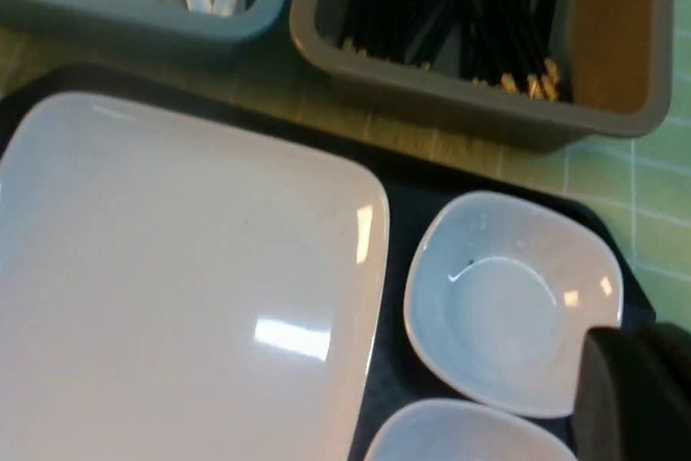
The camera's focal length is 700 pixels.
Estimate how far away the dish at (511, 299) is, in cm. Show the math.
Physical size ≈ 12.9 cm
Edge pixels: (462, 394), (556, 214)
Apparent size = √((556 − 462)² + (394 − 214)²) = 203 px
Distance from the camera = focal length × physical size ÷ apparent size = 700 × 12.9 ÷ 203 = 44.5 cm
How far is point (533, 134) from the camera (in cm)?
46.5
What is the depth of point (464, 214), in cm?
44.1
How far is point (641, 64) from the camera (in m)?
0.44
